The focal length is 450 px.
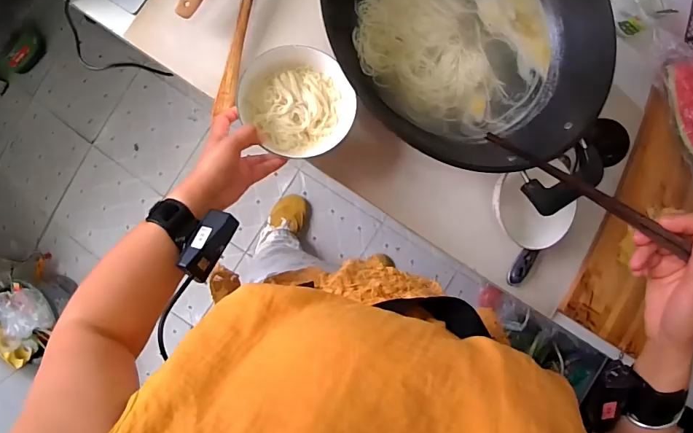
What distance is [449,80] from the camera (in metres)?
0.502

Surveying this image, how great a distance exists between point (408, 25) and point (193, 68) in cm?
30.2

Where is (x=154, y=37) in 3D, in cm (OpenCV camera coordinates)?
(-27.3, -24.9, 55.7)

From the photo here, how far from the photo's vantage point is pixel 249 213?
1279 mm

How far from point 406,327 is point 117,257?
25.7 cm

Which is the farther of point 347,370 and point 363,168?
point 363,168

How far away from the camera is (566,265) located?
0.641 m

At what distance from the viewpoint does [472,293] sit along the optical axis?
4.431ft

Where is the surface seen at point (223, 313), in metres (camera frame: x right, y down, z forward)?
(-0.083, 0.068, 0.294)

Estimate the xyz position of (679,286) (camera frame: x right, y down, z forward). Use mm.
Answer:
(249, 62, 264)

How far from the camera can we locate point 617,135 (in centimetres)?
59.5

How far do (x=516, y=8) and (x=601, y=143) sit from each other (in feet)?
0.875

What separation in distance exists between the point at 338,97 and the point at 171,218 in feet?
0.864

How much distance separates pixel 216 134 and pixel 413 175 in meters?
0.273

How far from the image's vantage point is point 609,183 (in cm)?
65.0

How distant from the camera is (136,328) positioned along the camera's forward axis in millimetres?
358

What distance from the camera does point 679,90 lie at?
598mm

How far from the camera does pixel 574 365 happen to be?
4.256ft

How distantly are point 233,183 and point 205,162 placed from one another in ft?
0.136
